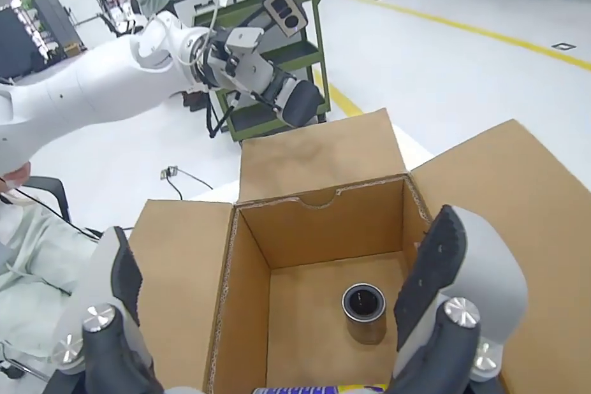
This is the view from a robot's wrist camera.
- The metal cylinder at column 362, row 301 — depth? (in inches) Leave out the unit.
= 15.1
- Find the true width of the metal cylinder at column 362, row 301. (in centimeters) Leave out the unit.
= 4.7
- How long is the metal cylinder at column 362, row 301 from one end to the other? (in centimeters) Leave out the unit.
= 7.9
